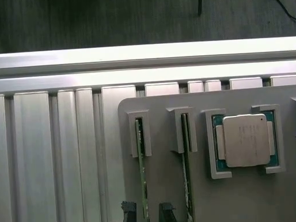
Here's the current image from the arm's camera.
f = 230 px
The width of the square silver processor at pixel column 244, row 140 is 3.8 cm.
